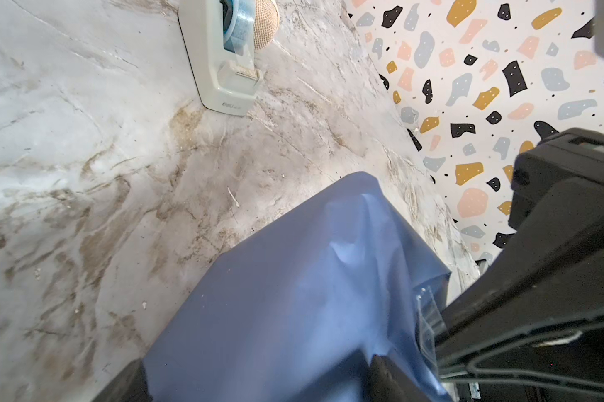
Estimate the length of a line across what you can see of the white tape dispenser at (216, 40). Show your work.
True size ~ 6.5 cm
Endpoints: (185, 44), (252, 36)
Size in the image = sqrt((252 - 185)**2 + (44 - 36)**2) = 67 px
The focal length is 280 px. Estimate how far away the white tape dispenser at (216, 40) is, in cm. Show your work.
Distance from the camera = focal length * true size / size in the image = 280 * 6.5 / 67 = 27.2 cm
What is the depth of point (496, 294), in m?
0.094
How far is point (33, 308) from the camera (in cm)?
14.6
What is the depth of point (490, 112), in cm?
53.9
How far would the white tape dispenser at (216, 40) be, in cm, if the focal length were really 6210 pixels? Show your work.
Distance from the camera = focal length * true size / size in the image = 6210 * 6.5 / 67 = 602.5 cm
